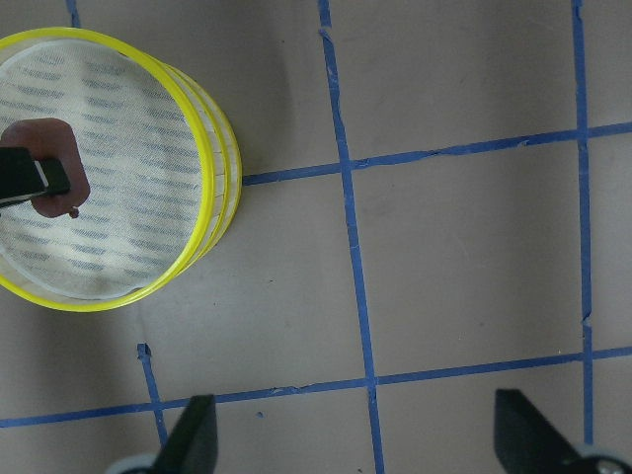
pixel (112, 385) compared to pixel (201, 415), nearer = pixel (201, 415)
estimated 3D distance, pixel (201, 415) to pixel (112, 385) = 45 cm
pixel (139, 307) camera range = 50 cm
